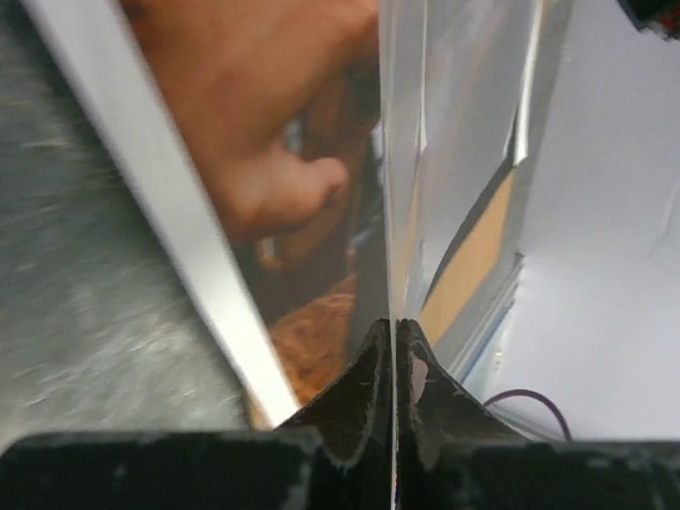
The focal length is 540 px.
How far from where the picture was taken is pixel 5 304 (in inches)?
4.69

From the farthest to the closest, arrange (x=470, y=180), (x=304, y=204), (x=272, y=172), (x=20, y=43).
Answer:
1. (x=470, y=180)
2. (x=304, y=204)
3. (x=272, y=172)
4. (x=20, y=43)

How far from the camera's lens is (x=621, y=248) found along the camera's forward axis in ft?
1.817

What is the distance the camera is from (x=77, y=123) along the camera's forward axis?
11.8 cm

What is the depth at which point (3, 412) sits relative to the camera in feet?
0.418

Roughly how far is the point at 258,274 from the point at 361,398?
4.00 inches

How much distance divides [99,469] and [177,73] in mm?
111

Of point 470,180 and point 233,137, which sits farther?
point 470,180

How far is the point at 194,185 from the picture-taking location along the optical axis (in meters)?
0.146

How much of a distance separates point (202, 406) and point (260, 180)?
81 mm

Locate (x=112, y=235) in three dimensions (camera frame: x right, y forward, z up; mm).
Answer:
(-53, 135, 5)

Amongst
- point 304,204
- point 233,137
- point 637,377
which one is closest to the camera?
point 233,137

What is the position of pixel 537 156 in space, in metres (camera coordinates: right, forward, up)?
(0.190, 0.506, 0.095)

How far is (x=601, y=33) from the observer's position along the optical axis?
18.20 inches

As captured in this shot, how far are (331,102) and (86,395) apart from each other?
11.4 centimetres

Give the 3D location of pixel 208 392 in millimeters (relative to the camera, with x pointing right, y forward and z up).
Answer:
(-44, 189, -47)

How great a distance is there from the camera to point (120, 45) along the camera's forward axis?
0.115 metres

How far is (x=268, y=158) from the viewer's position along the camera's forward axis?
0.167 metres

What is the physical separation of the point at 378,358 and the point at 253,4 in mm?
94

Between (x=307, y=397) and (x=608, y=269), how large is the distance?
0.456 meters

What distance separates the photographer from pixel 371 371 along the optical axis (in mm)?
102

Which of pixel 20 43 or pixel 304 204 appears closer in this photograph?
pixel 20 43

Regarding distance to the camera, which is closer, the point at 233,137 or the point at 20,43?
the point at 20,43
